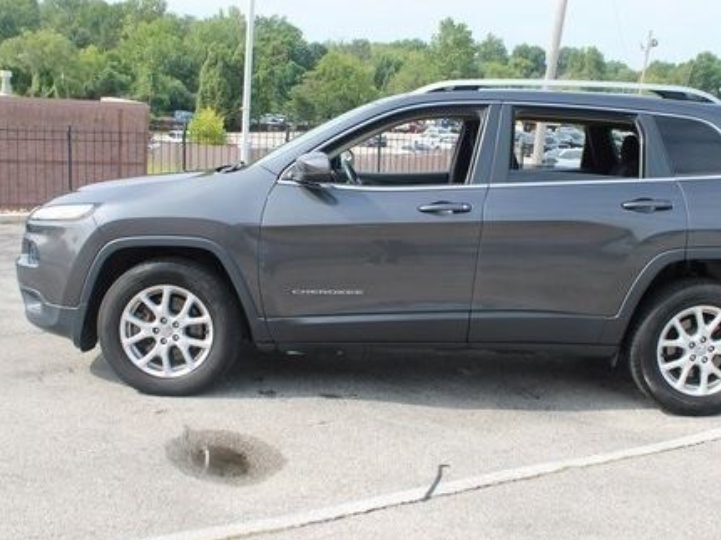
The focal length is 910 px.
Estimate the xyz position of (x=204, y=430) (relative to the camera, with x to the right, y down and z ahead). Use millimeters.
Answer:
(-810, 838, 4806)

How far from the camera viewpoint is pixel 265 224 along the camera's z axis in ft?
16.8

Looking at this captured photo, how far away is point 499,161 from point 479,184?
19 cm

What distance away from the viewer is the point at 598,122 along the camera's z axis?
17.9 feet

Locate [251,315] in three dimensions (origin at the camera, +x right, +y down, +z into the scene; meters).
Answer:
(-0.62, 0.26, 5.22)

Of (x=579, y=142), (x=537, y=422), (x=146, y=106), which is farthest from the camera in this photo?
(x=146, y=106)

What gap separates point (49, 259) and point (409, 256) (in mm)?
2076

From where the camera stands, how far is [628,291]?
5.18 metres

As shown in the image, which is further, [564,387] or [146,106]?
[146,106]

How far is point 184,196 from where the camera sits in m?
5.23

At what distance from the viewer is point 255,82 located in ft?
230

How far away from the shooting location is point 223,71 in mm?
63739

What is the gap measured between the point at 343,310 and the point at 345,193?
667 mm

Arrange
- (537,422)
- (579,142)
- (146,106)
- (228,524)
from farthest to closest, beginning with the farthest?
1. (146,106)
2. (579,142)
3. (537,422)
4. (228,524)

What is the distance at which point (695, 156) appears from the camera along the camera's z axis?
528cm

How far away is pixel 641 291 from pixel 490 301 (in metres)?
0.88

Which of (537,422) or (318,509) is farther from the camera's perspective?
(537,422)

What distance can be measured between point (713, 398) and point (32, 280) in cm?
407

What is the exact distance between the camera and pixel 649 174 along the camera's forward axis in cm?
524

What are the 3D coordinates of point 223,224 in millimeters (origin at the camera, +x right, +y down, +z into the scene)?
(-765, -253, 5140)

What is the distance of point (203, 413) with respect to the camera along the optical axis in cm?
504

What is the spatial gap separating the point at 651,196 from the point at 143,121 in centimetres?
1483
